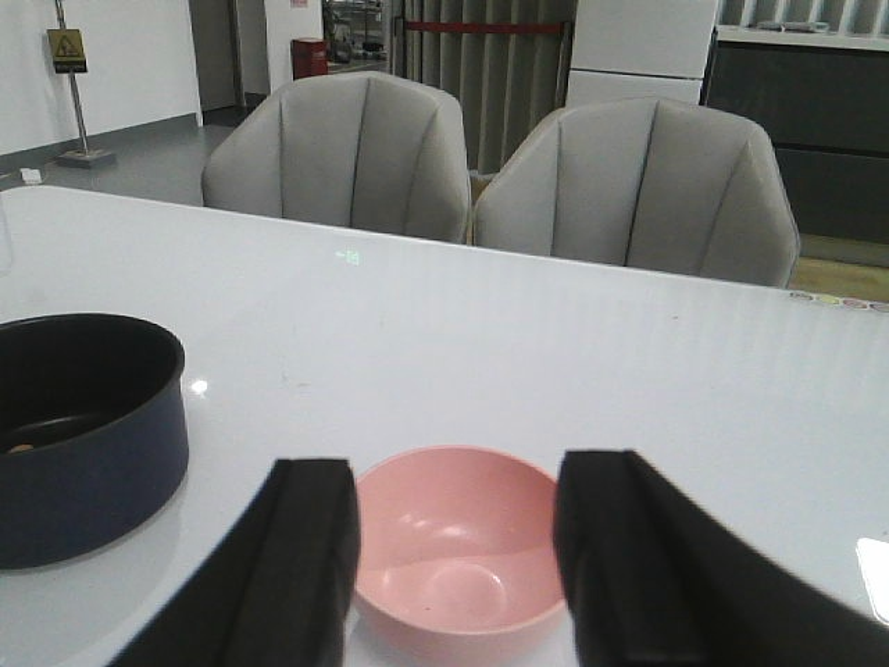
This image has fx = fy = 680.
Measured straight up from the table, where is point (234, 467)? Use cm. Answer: 0.0cm.
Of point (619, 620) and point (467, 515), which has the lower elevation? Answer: Point (467, 515).
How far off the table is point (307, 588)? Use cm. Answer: 25.1cm.
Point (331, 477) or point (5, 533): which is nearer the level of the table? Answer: Point (5, 533).
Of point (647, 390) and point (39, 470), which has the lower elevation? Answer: Point (647, 390).
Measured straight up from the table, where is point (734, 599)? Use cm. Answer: 26.0cm.
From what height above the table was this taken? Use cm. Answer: 31.6cm.
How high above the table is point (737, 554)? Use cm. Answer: 25.8cm.
